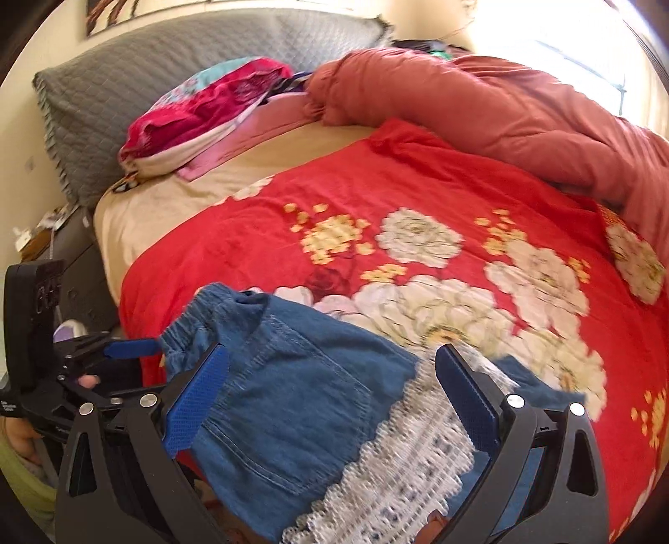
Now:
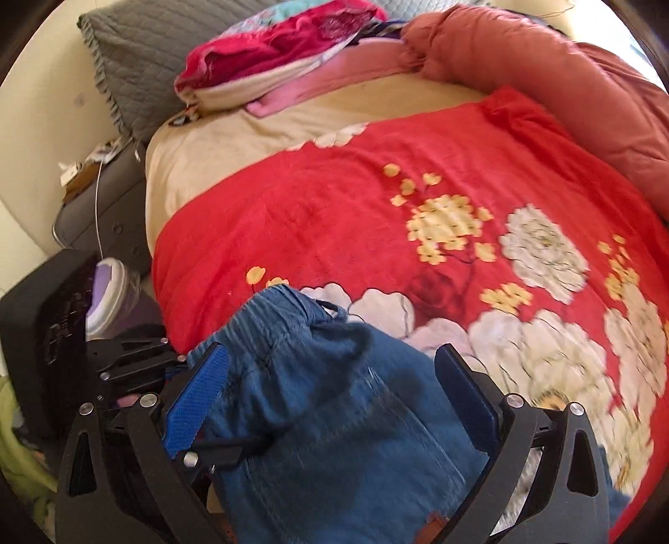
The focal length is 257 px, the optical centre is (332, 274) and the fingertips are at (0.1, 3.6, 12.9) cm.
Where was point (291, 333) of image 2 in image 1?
[224, 302]
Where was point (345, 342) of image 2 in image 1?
[257, 305]
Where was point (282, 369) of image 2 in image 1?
[219, 324]
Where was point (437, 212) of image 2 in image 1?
[325, 230]
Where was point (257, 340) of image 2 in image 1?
[203, 312]
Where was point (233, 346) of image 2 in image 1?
[189, 320]
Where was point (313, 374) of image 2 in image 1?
[238, 325]
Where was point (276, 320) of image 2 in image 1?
[213, 298]
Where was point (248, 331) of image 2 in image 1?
[197, 308]
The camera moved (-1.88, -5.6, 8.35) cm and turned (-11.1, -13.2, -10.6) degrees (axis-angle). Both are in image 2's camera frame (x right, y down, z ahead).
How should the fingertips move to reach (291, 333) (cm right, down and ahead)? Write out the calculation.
In image 1: (224, 302)
Lens distortion: small
Corrected for the turn = (224, 302) rotated by (11.1, 13.2, 10.6) degrees = (290, 238)
Disparity in y = 238 - 333 = -95 px
Pixels from centre = 238 - 274 = -36 px
Depth = (focal length * move down - pixels from centre * move ahead) / disparity = (257 * (-5.6) - (-36) * 8.35) / (-95) = (-1439.2 - (-300.6)) / (-95) = -1138.6 / (-95) = 12.0 cm
Right of the camera = (x - centre x) * depth / focal length = (291 - 332) * 12.0 / 257 = -1.9 cm
Down from the camera = (y - centre y) * depth / focal length = (333 - 274) * 12.0 / 257 = 2.8 cm
Offset = (right, down, depth) - fingertips = (-1.9, 2.8, 12.0) - (0.1, 3.6, 12.9) = (-2.0, -0.8, -0.9) cm
If I closed now, would that point be between the fingertips? maybe
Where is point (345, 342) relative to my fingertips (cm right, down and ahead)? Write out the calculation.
In image 1: (257, 305)
Lens distortion: small
Corrected for the turn = (257, 305) rotated by (11.1, 13.2, 10.6) degrees = (318, 246)
Disparity in y = 246 - 342 = -96 px
Pixels from centre = 246 - 274 = -28 px
Depth = (focal length * move down - pixels from centre * move ahead) / disparity = (257 * (-5.6) - (-28) * 8.35) / (-96) = (-1439.2 - (-233.8)) / (-96) = -1205.4 / (-96) = 12.6 cm
Right of the camera = (x - centre x) * depth / focal length = (345 - 332) * 12.6 / 257 = 0.6 cm
Down from the camera = (y - centre y) * depth / focal length = (342 - 274) * 12.6 / 257 = 3.3 cm
Offset = (right, down, depth) - fingertips = (0.6, 3.3, 12.6) - (0.1, 3.6, 12.9) = (0.5, -0.3, -0.3) cm
If I closed now, would that point be between the fingertips? yes
